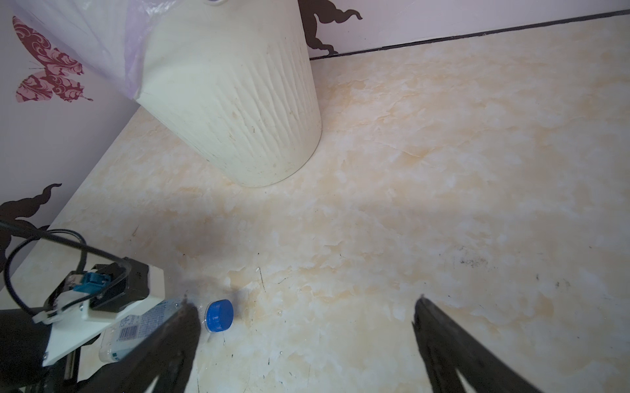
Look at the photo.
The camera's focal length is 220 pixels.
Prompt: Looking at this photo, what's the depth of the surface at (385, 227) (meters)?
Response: I'd estimate 0.295 meters.

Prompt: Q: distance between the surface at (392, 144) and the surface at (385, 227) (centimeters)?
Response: Looks like 13.4 centimeters.

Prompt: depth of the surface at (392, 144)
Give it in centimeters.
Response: It's 35.5 centimeters away.

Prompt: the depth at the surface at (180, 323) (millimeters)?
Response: I'd say 83 millimeters.

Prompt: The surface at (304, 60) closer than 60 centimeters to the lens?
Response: yes

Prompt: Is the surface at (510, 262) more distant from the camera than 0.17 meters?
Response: yes

